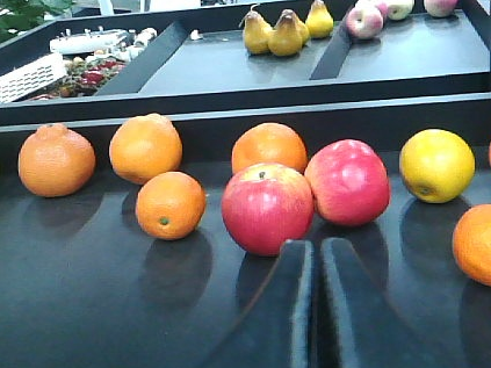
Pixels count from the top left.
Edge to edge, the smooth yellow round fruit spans 0.083 m.
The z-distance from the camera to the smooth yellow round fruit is 0.632 m.
